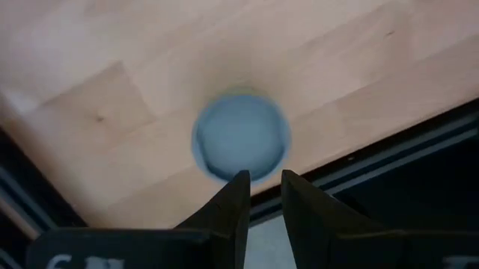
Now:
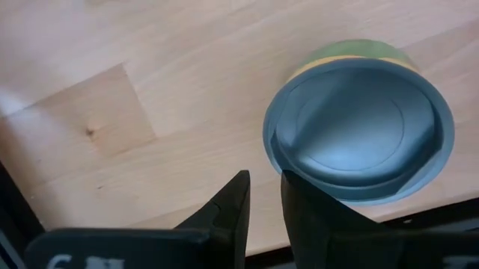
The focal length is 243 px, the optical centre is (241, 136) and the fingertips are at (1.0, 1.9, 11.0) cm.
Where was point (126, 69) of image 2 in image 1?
[124, 66]
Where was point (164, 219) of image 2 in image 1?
[165, 183]
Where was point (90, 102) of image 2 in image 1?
[97, 95]
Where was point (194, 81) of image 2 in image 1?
[174, 74]
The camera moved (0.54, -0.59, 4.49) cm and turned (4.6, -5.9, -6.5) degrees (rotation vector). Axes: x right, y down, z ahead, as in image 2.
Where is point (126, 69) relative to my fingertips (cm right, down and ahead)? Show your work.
Same point in image 1: (124, 66)
Lens distortion: small
Corrected for the turn = (124, 66) rotated by (-4.6, 5.9, 6.5) degrees = (162, 78)
Disparity in x = 162 − 126 = 36 px
Pixels from centre = 162 − 241 = -79 px
Depth = (focal length × move right − pixels from centre × move ahead) ÷ disparity = (243 × 0.54 − (-79) × 4.49) ÷ 36 = (131.22 − (-354.71)) ÷ 36 = 485.93 ÷ 36 = 13.5 cm
Right of the camera = (x − centre x) × depth ÷ focal length = (126 − 241) × 13.5 ÷ 243 = -6.4 cm
Down from the camera = (y − centre y) × depth ÷ focal length = (69 − 136) × 13.5 ÷ 243 = -3.7 cm
Offset = (right, down, depth) − fingertips = (-6.4, -3.7, 13.5) − (1.0, 1.9, 11.0) = (-7.4, -5.6, 2.5) cm
Between the fingers? no
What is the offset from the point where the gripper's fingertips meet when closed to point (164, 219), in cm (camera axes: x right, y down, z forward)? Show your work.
Same point in image 1: (165, 183)
Lens distortion: small
Corrected for the turn = (165, 183) rotated by (-4.6, 5.9, 6.5) degrees = (185, 194)
Disparity in y = 194 − 219 = -25 px
Pixels from centre = 194 − 136 = 58 px
Depth = (focal length × move down − pixels from centre × move ahead) ÷ disparity = (243 × (-0.59) − 58 × 4.49) ÷ (-25) = (-143.37 − 260.42) ÷ (-25) = -403.79 ÷ (-25) = 16.2 cm
Right of the camera = (x − centre x) × depth ÷ focal length = (164 − 241) × 16.2 ÷ 243 = -5.1 cm
Down from the camera = (y − centre y) × depth ÷ focal length = (219 − 136) × 16.2 ÷ 243 = 5.5 cm
Offset = (right, down, depth) − fingertips = (-5.1, 5.5, 16.2) − (1.0, 1.9, 11.0) = (-6.1, 3.6, 5.2) cm
Between the fingers? no
